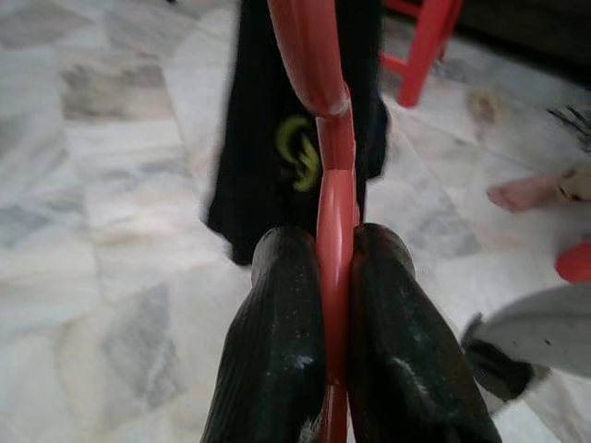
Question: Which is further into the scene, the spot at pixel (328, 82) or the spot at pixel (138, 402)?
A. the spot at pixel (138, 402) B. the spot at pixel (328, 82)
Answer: A

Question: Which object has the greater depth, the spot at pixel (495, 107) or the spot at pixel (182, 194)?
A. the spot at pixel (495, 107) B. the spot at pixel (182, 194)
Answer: A

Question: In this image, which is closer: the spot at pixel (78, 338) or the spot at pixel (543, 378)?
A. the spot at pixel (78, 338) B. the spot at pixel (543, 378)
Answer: B

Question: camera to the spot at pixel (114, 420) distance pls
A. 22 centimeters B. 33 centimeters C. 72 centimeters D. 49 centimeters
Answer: C

